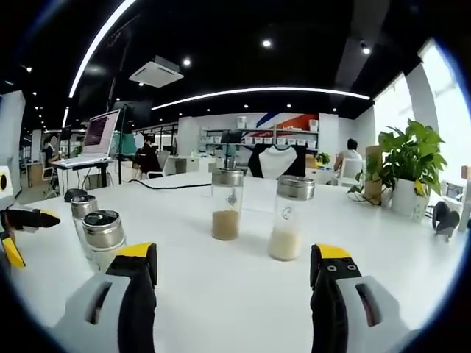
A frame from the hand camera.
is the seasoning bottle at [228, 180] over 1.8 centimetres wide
yes
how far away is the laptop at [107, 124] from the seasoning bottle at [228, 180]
74.8 centimetres
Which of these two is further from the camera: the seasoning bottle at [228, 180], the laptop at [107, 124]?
the laptop
